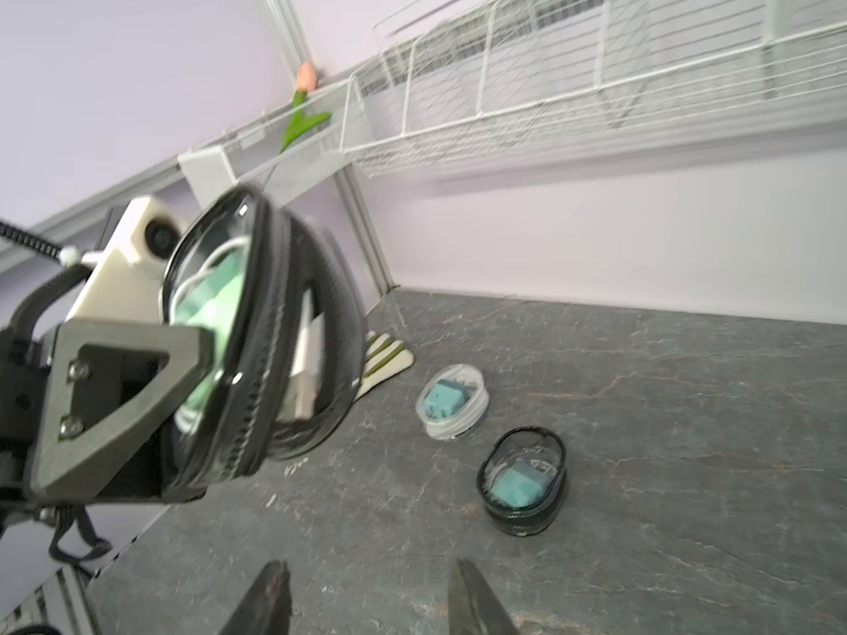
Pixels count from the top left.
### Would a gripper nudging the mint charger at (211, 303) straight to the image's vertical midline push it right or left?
Right

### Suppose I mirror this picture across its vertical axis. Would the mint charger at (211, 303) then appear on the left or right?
Right

